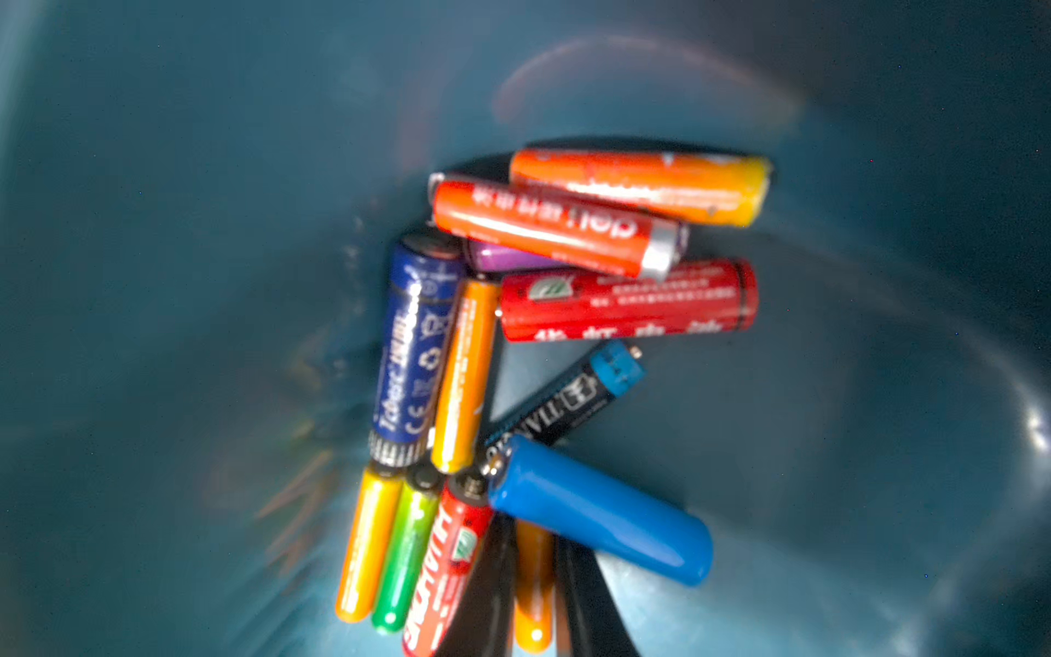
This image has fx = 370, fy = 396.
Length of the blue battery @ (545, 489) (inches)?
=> 2.0
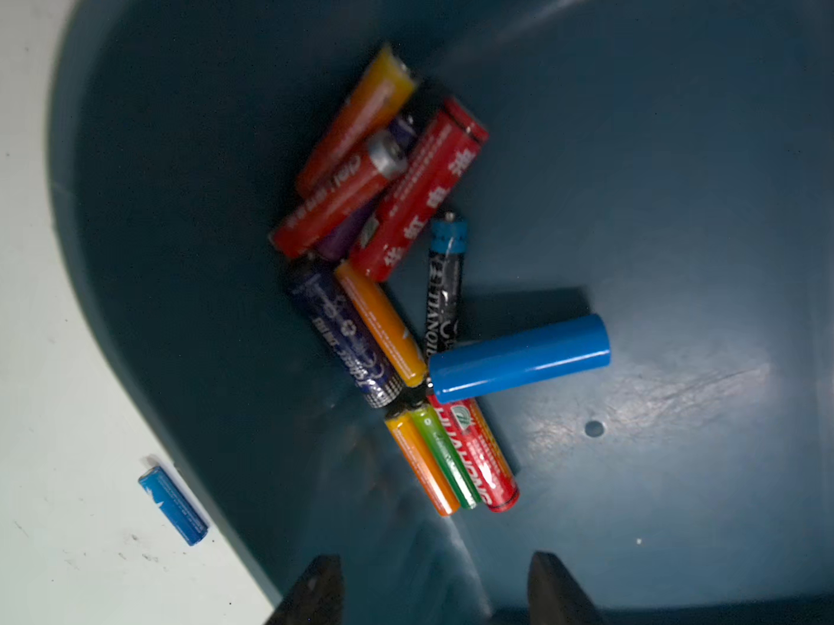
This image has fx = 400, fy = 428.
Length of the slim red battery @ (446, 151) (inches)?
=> 1.9
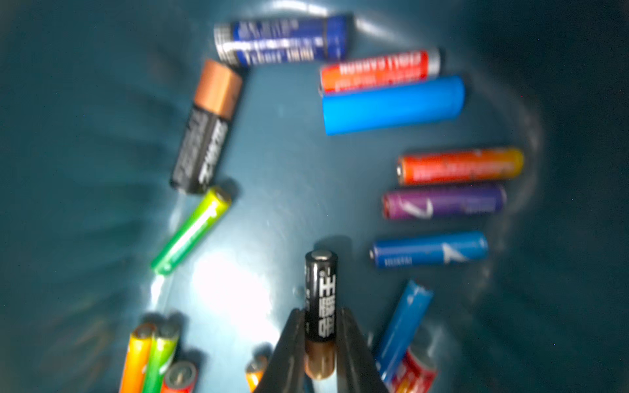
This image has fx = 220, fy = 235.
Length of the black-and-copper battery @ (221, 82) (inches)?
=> 1.8
